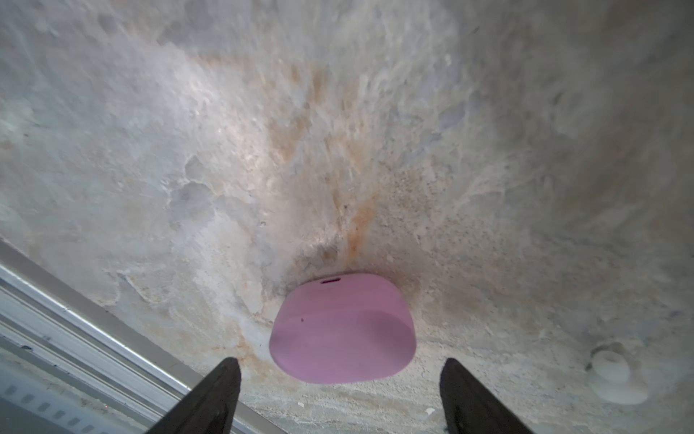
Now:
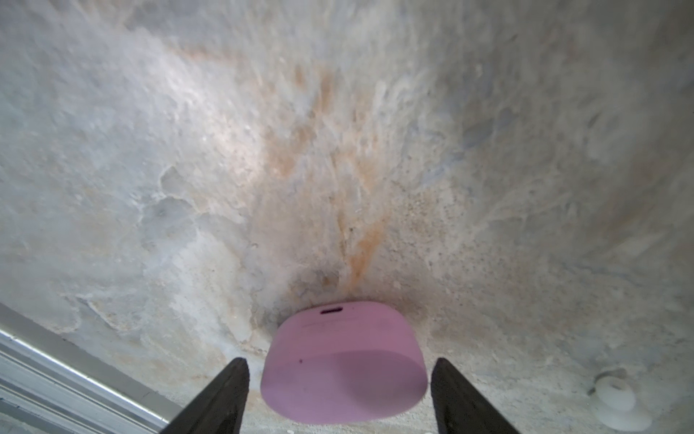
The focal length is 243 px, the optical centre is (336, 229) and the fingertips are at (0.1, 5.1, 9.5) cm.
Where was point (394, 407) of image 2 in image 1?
[389, 366]
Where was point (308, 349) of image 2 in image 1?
[310, 309]
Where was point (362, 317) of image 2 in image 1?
[358, 285]
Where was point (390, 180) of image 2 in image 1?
[377, 161]
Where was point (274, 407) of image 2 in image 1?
[282, 367]
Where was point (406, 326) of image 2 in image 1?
[399, 295]
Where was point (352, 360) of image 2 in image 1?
[346, 319]
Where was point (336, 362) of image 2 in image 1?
[333, 321]
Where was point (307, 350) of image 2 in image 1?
[309, 310]
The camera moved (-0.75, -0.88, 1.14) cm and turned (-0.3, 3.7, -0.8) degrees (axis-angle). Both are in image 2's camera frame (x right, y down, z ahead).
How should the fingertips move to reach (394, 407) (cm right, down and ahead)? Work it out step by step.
In image 1: (389, 366)
Lens distortion: small
Without the rotation = (389, 366) rotated by (0.3, -3.7, 0.8) degrees = (371, 363)
Parallax in y = 363 - 407 = -44 px
Pixels from centre = 363 - 229 = 134 px
Depth = (focal length * move down - pixels from centre * move ahead) / parallax = (243 * (-0.88) - 134 * 1.14) / (-44) = (-213.84 - 152.76) / (-44) = -366.6 / (-44) = 8.3 cm
Right of the camera: about 2.0 cm
Down from the camera: about 5.7 cm
Offset = (right, down, depth) - fingertips = (2.0, 5.7, 8.3) - (0.1, 5.1, 9.5) = (1.9, 0.6, -1.2) cm
Between the fingers? yes
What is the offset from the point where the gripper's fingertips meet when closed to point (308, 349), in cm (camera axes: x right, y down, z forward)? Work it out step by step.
In image 1: (310, 309)
Lens distortion: small
Without the rotation = (310, 309) rotated by (0.3, -3.7, 0.8) degrees = (293, 308)
Parallax in y = 308 - 349 = -41 px
Pixels from centre = 308 - 229 = 79 px
Depth = (focal length * move down - pixels from centre * move ahead) / parallax = (243 * (-0.88) - 79 * 1.14) / (-41) = (-213.84 - 90.06) / (-41) = -303.9 / (-41) = 7.4 cm
Right of the camera: about -0.8 cm
Down from the camera: about 3.4 cm
Offset = (right, down, depth) - fingertips = (-0.8, 3.4, 7.4) - (0.1, 5.1, 9.5) = (-0.9, -1.7, -2.1) cm
Between the fingers? no
